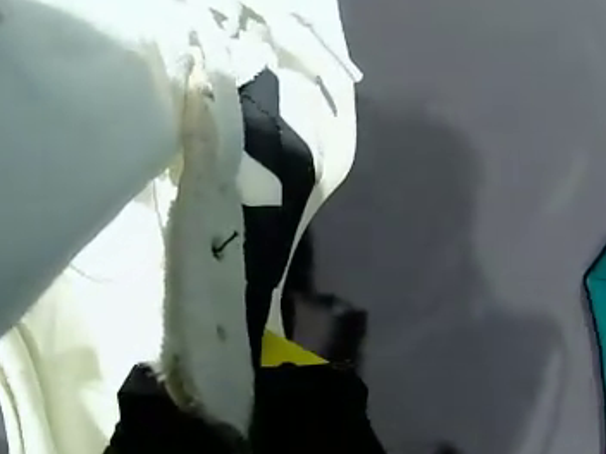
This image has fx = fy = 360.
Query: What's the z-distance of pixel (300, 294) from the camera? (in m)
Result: 0.214 m
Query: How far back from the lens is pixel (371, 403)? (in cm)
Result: 22.0 cm
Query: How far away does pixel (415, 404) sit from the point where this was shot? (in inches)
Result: 8.8 in
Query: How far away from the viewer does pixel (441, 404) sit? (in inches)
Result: 8.8 in
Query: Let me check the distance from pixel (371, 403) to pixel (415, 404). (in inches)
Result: 1.3 in
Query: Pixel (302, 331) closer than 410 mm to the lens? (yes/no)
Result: Yes
